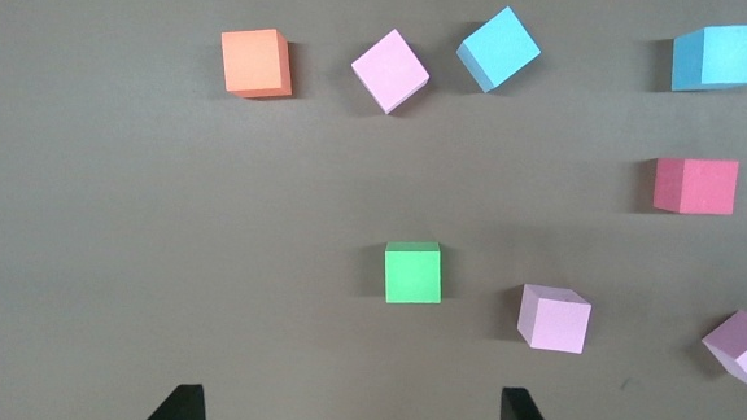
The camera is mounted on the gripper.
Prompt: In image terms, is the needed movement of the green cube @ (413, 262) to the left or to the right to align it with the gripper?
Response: left

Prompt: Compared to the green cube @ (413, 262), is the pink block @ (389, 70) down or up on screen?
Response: up

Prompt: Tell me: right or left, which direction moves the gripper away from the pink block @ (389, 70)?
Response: left

